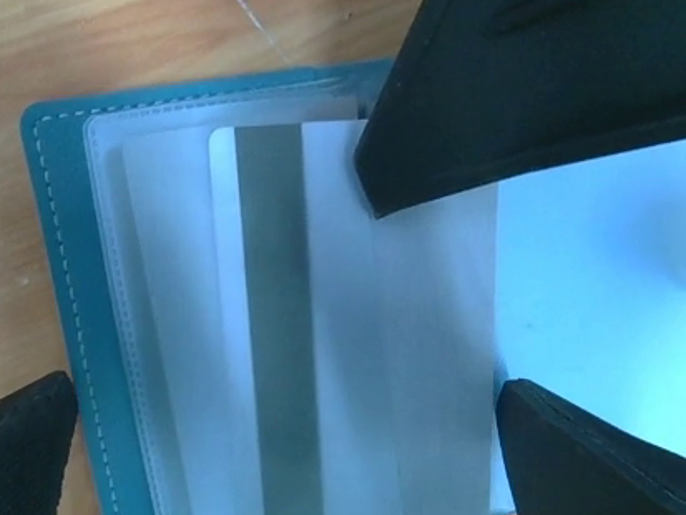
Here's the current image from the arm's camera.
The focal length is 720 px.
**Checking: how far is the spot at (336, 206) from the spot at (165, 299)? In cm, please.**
About 3.9 centimetres

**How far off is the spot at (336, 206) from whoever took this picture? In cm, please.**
About 14.1 centimetres

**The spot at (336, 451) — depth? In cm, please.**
About 14.7 centimetres

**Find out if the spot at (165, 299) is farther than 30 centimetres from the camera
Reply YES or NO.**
NO

